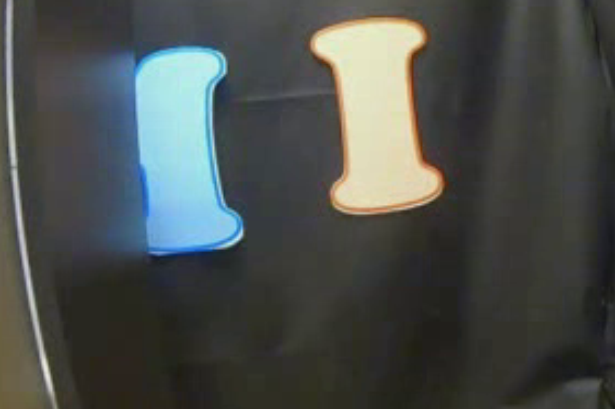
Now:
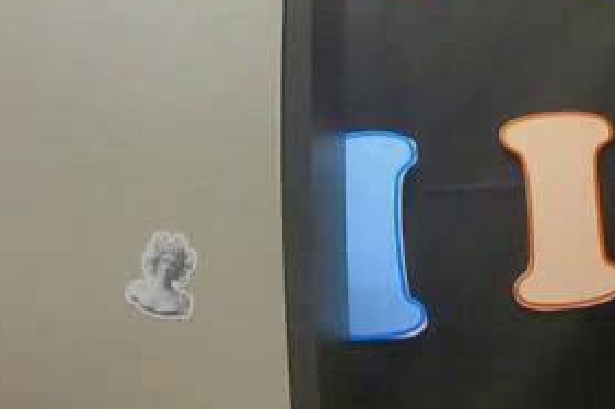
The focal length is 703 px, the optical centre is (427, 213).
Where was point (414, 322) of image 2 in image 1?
[230, 233]
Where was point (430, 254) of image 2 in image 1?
[244, 165]
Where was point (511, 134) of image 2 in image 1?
[321, 43]
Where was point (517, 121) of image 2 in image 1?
[328, 30]
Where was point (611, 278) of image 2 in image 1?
[428, 182]
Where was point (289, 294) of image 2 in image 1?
[24, 188]
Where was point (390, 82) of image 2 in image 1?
out of view
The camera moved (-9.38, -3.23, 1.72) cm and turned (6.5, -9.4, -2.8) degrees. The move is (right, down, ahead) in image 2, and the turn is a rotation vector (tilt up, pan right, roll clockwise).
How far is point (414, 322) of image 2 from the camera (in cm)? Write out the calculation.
Same point in image 1: (230, 233)
Lens distortion: too large to triangulate
Estimated depth ≈ 87.7 cm
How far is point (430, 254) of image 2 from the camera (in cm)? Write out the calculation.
Same point in image 1: (244, 165)
Lens distortion: too large to triangulate
Estimated depth ≈ 91.1 cm
